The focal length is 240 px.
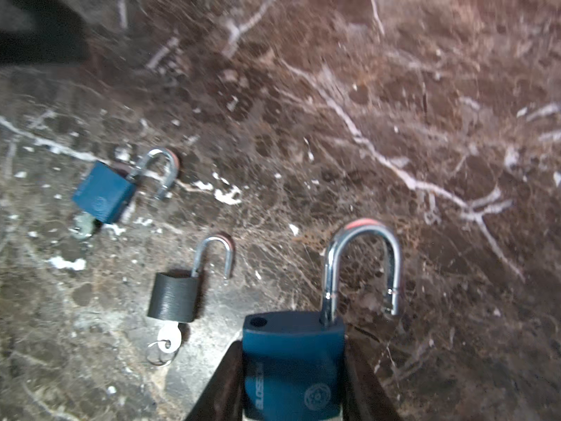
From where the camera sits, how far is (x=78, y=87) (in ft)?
0.755

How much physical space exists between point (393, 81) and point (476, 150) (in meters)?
0.078

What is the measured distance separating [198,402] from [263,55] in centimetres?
22.7

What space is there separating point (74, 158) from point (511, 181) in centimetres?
34.3

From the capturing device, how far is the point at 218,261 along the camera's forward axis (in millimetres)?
174

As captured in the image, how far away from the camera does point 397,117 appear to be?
179 millimetres

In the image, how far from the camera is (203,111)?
205 millimetres

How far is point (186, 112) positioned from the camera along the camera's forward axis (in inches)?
8.16

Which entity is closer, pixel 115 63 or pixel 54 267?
pixel 54 267

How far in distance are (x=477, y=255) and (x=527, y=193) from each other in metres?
0.055

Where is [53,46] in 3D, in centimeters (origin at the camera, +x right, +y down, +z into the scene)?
(-8.4, -5.7, 9.3)

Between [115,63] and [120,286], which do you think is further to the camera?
[115,63]

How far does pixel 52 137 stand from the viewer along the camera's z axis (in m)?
0.221

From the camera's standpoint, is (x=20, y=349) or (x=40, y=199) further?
(x=40, y=199)

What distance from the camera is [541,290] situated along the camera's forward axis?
0.141 m

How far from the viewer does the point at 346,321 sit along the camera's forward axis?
15.3 centimetres

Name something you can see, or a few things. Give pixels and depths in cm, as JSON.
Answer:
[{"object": "key", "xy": [169, 337], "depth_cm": 16.2}, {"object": "larger blue padlock", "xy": [293, 363], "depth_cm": 7.9}]

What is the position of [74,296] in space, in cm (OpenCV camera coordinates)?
(-15.7, 6.2, 18.5)
